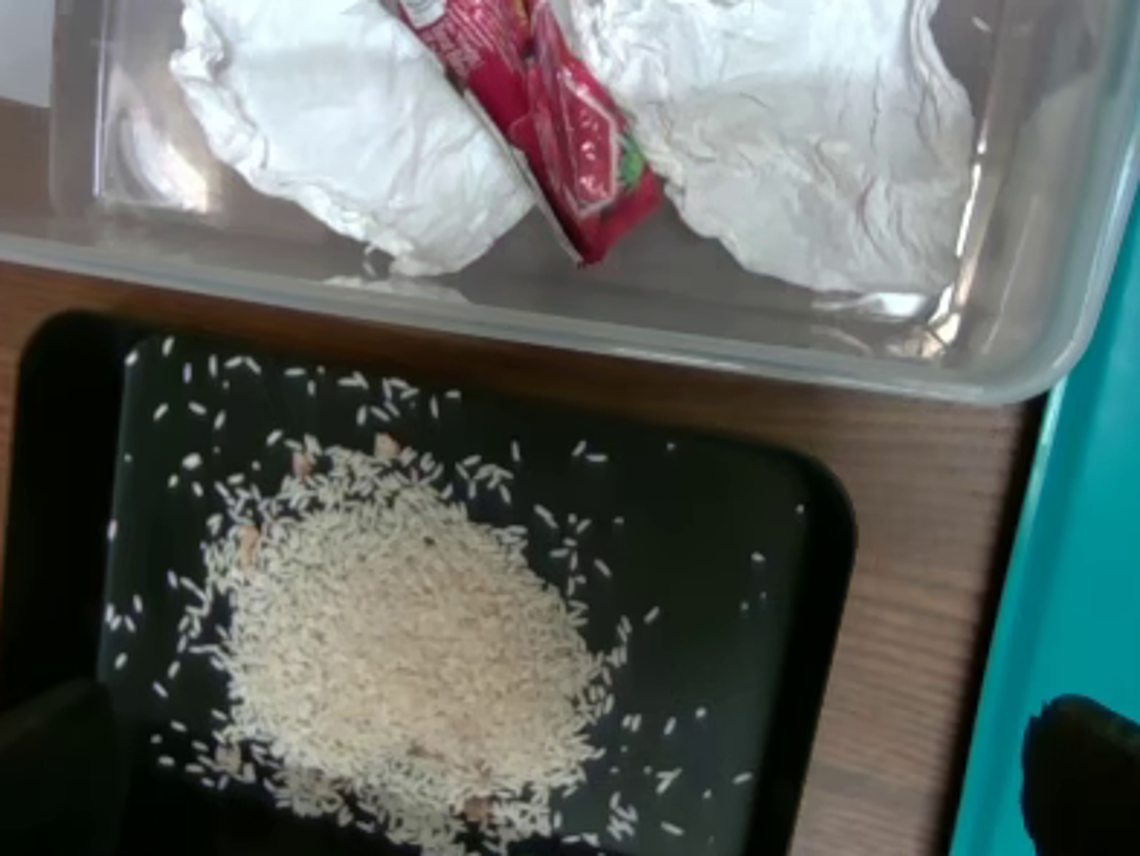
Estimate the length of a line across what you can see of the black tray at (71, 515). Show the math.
Real span ≈ 27.7 cm
Edges: (6, 577), (814, 739)
Apparent span = √((814 - 6)² + (739 - 577)²) = 824 px
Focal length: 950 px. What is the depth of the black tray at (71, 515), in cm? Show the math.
Depth = focal length · real span / apparent span = 950 · 27.7 / 824 = 31.9 cm
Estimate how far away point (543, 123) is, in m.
0.265
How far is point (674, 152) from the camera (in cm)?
27.5
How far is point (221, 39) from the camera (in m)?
0.300
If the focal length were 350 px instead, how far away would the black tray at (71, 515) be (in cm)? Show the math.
Depth = focal length · real span / apparent span = 350 · 27.7 / 824 = 11.8 cm
